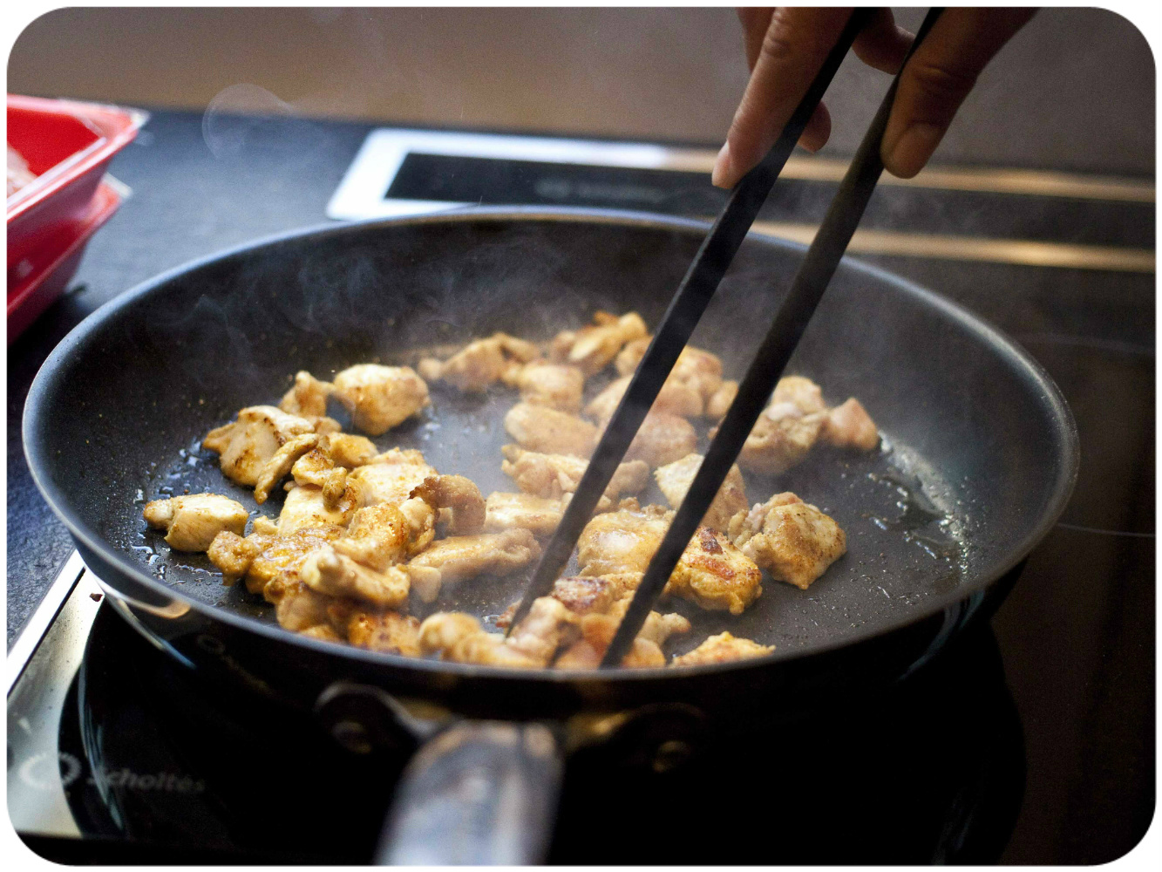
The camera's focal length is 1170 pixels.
Operator: what depth is the chopped meat piece seen at (566, 473) at
A rough figure will do.
Robot: Approximately 35 cm.
Operator: what depth is the red plastic container seen at (57, 194) at
A rough figure will do.
Robot: Approximately 37 cm.
Operator: what depth is the metal chopstick seen at (764, 365) at
A rough figure will do.
Robot: Approximately 26 cm.
